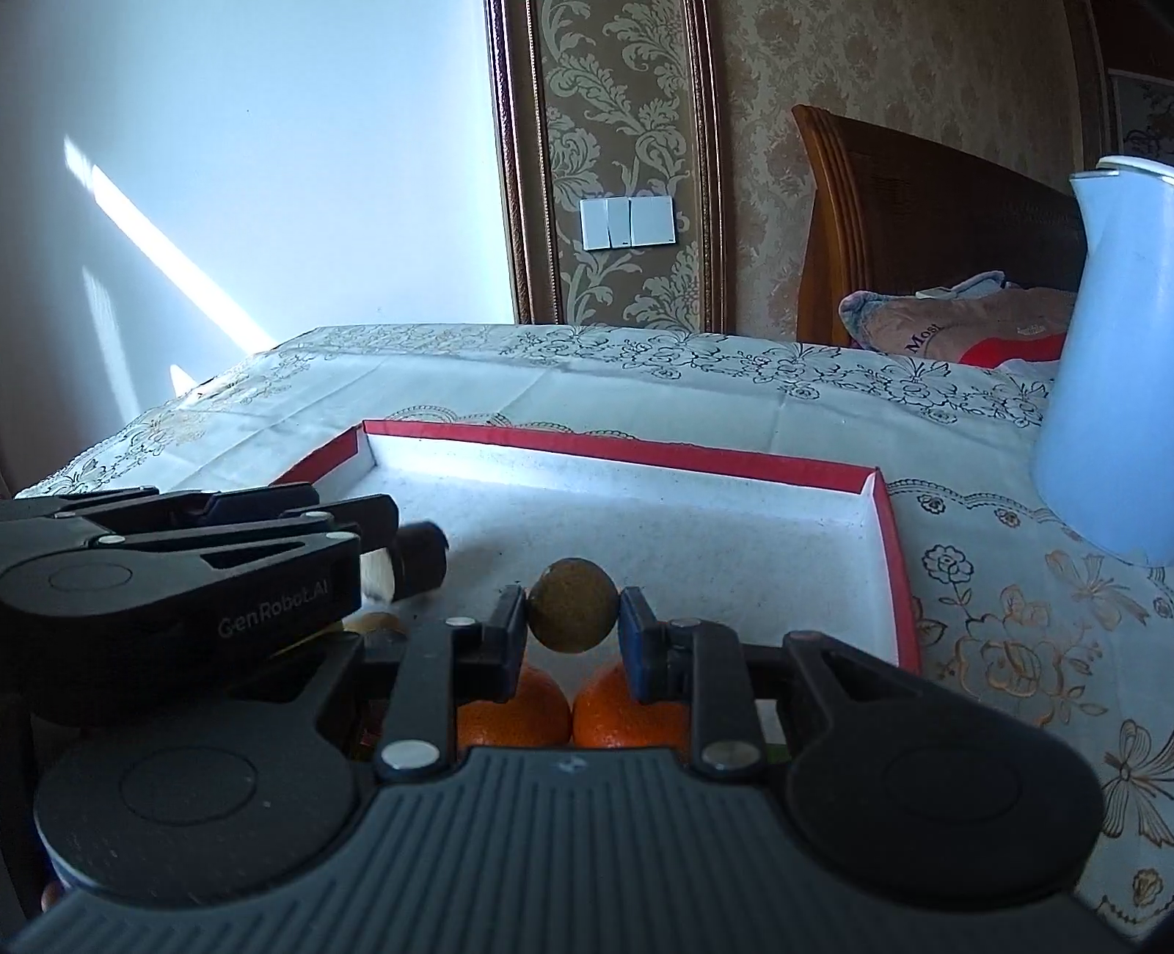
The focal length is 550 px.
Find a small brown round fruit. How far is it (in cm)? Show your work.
Location: (573, 606)
Edge pixels: (573, 558), (573, 653)
Size in pixels = 653 - 558 = 95 px
True size ≈ 2.5 cm
Distance = focal length * true size / size in pixels = 550 * 2.5 / 95 = 14.5 cm
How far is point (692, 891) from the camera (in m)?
0.037
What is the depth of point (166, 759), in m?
0.045
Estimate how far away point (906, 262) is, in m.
1.021
